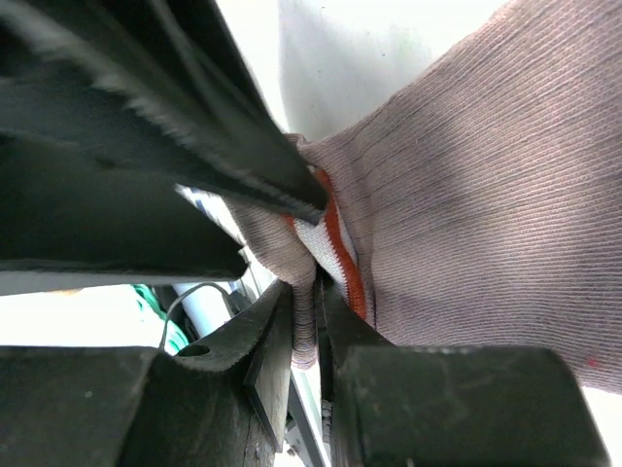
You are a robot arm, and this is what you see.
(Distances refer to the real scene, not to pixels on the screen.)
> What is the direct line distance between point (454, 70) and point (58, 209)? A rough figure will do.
~10 centimeters
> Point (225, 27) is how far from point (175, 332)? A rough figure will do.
~64 centimeters
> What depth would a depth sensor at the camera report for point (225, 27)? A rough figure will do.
~9 centimeters
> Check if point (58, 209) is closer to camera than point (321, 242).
Yes
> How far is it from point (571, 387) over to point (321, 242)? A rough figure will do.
~9 centimeters
